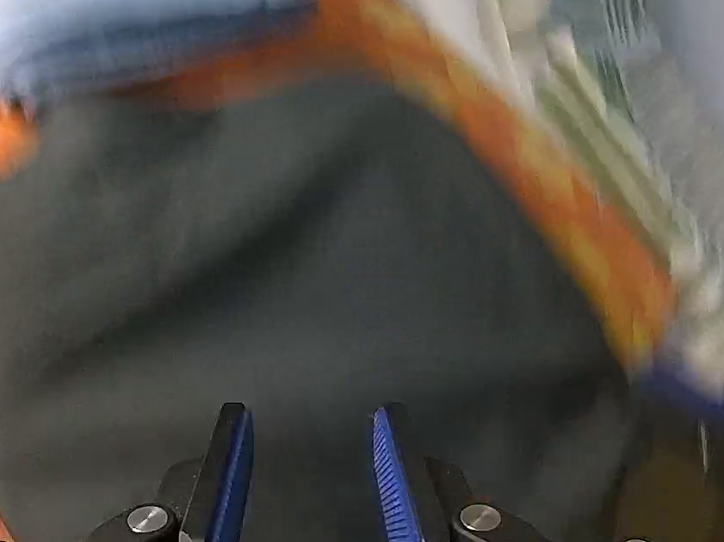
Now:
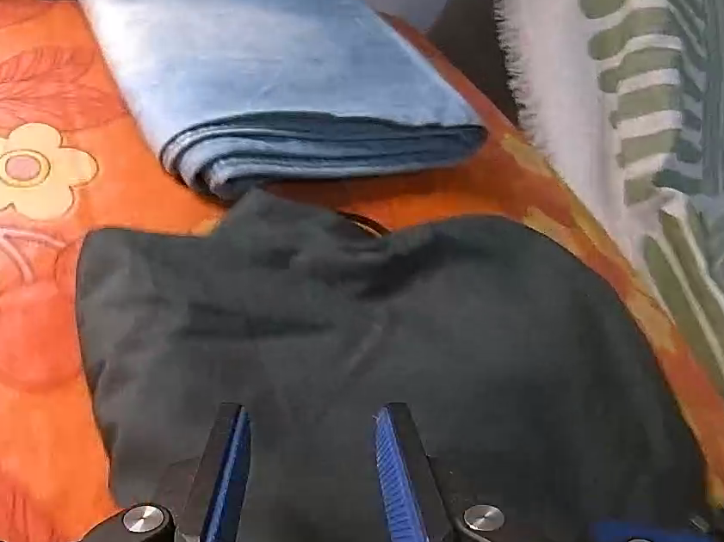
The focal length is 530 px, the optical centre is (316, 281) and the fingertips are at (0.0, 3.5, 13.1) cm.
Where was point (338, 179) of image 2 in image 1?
[159, 79]
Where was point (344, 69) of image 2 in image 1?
out of view
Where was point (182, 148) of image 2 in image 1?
out of view
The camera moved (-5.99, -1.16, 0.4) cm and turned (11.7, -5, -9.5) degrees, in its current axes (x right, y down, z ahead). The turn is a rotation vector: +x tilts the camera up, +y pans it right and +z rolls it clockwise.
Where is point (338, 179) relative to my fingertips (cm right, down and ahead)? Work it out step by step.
Match in image 1: (159, 79)
Lens distortion: too large to triangulate
Estimated depth ≈ 30.3 cm
Right of the camera = (x - centre x) · depth / focal length = (338 - 316) · 30.3 / 530 = 1.3 cm
Down from the camera = (y - centre y) · depth / focal length = (179 - 281) · 30.3 / 530 = -5.8 cm
Offset = (right, down, depth) - fingertips = (1.3, -5.8, 30.3) - (0.0, 3.5, 13.1) = (1.3, -9.3, 17.2) cm
If I closed now, would that point be between the fingertips? no
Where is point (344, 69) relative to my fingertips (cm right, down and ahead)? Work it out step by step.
Match in image 1: out of view, so can't triangulate
Estimated depth ≈ 32.6 cm
Right of the camera ≈ 1.8 cm
Down from the camera ≈ -13.9 cm
Offset = (right, down, depth) - fingertips = (1.8, -13.9, 32.6) - (0.0, 3.5, 13.1) = (1.8, -17.4, 19.5) cm
If I closed now, would that point be between the fingertips? no
